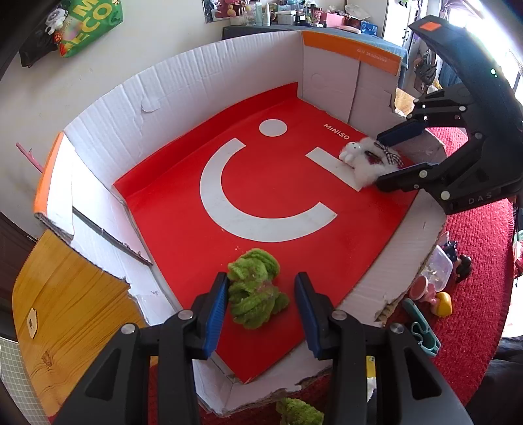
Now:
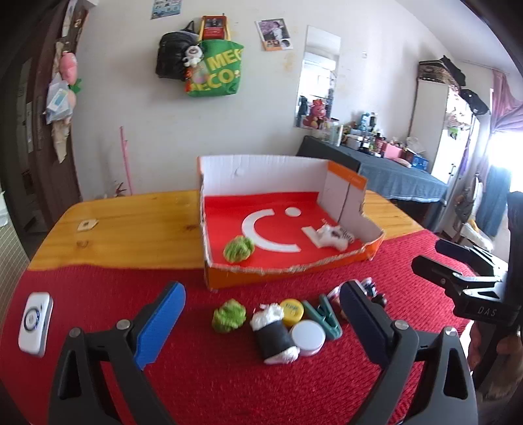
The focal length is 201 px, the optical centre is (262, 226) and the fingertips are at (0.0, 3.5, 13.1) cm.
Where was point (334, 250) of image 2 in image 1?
[382, 187]
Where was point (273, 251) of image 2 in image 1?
[294, 239]
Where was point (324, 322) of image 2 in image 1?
[423, 348]
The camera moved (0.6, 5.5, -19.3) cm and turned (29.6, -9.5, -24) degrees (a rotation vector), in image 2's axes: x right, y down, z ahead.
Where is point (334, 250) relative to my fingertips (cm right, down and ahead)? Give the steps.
In image 1: (382, 187)
Lens distortion: large, but it mostly cancels out here
Without the rotation = (382, 187) rotated by (-29.6, 9.5, 24) degrees = (432, 369)
Disparity in y = 369 - 250 = 119 px
Pixels from centre = 369 - 226 = 143 px
Depth = (focal length × move down - pixels from centre × move ahead) / disparity = (201 × 5.5 - 143 × (-19.3)) / 119 = (1105.5 - (-2759.9)) / 119 = 3865.4 / 119 = 32.5 cm
Right of the camera ≈ 12.4 cm
Down from the camera ≈ 4.1 cm
From the fingertips = (right, down, depth) - fingertips = (12.4, 4.1, 32.5) - (0.0, 3.5, 13.1) = (12.4, 0.6, 19.4) cm
If I closed now, would that point be between the fingertips? no
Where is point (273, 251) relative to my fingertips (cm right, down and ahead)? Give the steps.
In image 1: (294, 239)
Lens distortion: small
Without the rotation = (294, 239) rotated by (-29.6, 9.5, 24) degrees = (304, 383)
Disparity in y = 383 - 251 = 132 px
Pixels from centre = 383 - 226 = 157 px
Depth = (focal length × move down - pixels from centre × move ahead) / disparity = (201 × 5.5 - 157 × (-19.3)) / 132 = (1105.5 - (-3030.1)) / 132 = 4135.6 / 132 = 31.3 cm
Right of the camera = (x - centre x) × depth / focal length = (273 - 262) × 31.3 / 201 = 1.7 cm
Down from the camera = (y - centre y) × depth / focal length = (251 - 226) × 31.3 / 201 = 3.9 cm
From the fingertips = (right, down, depth) - fingertips = (1.7, 3.9, 31.3) - (0.0, 3.5, 13.1) = (1.7, 0.4, 18.2) cm
If I closed now, would that point be between the fingertips? no
